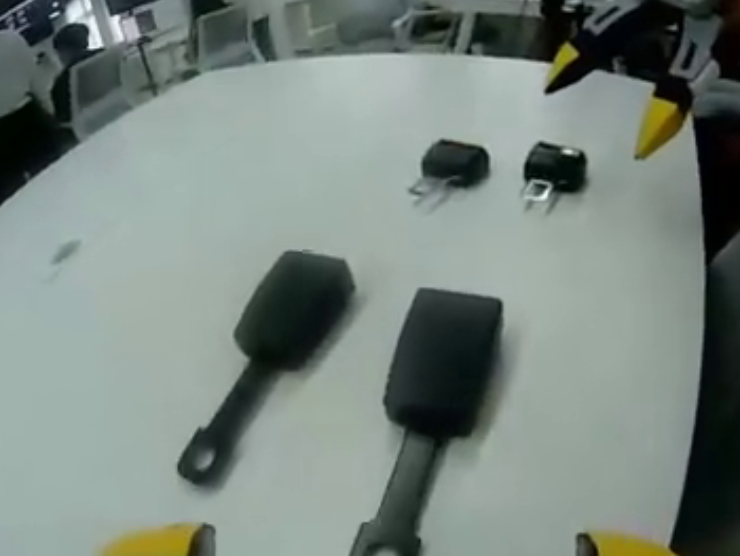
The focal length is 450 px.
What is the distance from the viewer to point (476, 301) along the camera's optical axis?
0.760 ft

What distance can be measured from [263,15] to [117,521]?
3.83m

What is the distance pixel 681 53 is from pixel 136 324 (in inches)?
17.78

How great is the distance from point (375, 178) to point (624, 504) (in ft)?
1.11

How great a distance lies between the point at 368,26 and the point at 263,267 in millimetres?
3145

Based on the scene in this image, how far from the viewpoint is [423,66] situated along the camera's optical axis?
2.414 ft

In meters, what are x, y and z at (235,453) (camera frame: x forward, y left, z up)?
(0.216, 0.072, -0.091)

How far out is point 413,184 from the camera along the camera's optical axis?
0.39 m

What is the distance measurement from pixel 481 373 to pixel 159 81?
3.25m

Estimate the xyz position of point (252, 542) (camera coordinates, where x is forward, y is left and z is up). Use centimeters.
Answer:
(17.8, 5.6, -12.2)

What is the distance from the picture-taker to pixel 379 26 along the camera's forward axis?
2882 millimetres

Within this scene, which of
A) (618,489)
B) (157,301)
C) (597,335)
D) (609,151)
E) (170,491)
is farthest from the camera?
(609,151)

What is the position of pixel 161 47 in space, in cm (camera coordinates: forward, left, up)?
(268.8, 150.8, 169.3)

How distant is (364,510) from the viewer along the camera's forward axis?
184 millimetres

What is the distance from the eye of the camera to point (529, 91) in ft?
1.87

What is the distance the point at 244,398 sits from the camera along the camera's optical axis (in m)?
0.24

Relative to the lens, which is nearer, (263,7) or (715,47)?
(715,47)

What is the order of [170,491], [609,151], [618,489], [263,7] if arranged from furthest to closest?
[263,7] → [609,151] → [170,491] → [618,489]

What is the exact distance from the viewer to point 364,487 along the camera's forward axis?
194 mm

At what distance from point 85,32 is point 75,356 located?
7.802ft

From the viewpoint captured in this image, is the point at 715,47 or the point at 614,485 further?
the point at 715,47

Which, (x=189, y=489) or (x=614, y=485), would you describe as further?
(x=189, y=489)

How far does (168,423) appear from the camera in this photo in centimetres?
23.7
